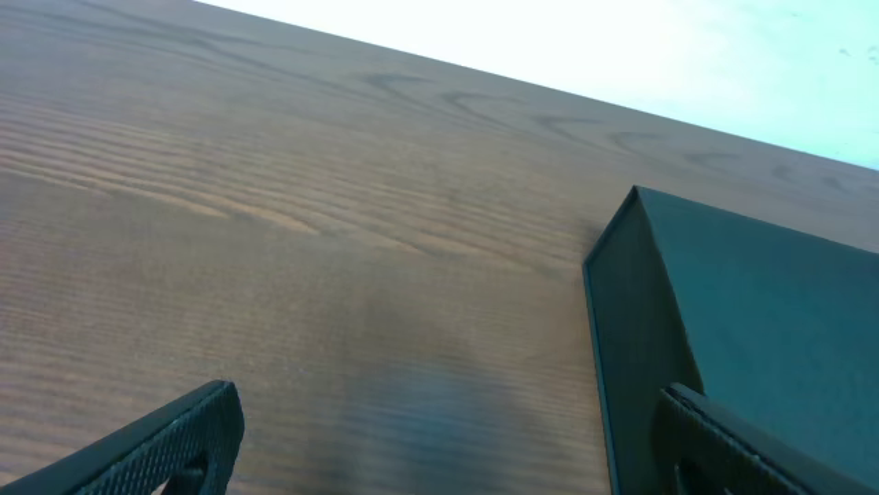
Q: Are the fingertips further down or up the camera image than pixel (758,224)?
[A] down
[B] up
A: [A]
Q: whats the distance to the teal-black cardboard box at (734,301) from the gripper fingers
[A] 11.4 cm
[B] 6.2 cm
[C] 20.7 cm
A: [C]
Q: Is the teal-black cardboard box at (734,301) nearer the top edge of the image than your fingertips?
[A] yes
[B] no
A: [A]
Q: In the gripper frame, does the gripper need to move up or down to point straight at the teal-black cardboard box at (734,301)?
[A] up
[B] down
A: [B]
